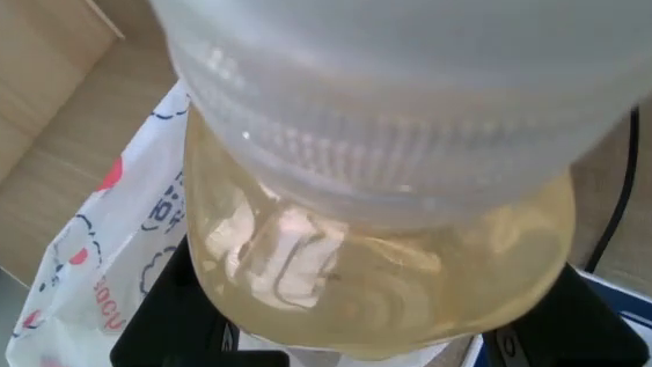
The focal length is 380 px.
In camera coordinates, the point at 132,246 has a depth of 27.1 centimetres.
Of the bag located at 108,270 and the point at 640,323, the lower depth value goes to the point at 640,323.
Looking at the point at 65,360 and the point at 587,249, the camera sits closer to the point at 65,360.
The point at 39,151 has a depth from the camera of 47.7 centimetres.
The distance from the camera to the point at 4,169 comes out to 46.6 centimetres.
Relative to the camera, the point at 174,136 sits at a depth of 24.0 centimetres.
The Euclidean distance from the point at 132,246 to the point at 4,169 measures 34.0 centimetres.
